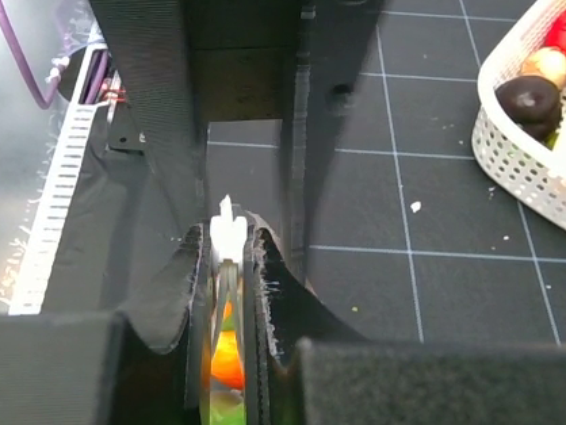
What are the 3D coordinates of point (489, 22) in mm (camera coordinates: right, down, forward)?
(240, -222, 623)

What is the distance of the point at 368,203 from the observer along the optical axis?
0.48m

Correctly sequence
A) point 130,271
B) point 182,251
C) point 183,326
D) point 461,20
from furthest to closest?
point 461,20 > point 130,271 > point 182,251 > point 183,326

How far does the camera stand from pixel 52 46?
21.18 inches

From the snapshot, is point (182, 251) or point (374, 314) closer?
point (182, 251)

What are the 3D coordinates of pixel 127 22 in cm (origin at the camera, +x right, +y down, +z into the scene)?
(-3.8, -4.6, 12.4)

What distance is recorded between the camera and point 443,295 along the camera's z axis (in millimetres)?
444

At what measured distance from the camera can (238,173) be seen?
48.4 centimetres

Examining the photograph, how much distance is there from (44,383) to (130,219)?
42.9cm

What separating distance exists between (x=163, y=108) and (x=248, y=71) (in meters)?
0.04

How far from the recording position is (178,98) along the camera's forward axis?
0.14 m

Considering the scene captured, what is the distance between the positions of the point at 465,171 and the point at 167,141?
0.41 metres

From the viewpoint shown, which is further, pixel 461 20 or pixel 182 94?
pixel 461 20

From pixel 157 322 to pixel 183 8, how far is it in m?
0.08

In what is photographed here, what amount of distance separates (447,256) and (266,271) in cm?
37.9

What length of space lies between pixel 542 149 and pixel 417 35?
0.24m

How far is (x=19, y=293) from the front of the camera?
1.326 ft

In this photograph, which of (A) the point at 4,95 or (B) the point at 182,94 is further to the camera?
(A) the point at 4,95

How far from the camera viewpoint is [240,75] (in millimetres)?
178

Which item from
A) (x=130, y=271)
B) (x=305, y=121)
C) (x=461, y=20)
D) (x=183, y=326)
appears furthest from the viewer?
(x=461, y=20)

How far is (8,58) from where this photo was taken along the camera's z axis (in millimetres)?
525

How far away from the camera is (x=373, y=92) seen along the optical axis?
0.55 meters

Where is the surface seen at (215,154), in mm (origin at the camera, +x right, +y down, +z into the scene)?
(-63, -54, 492)
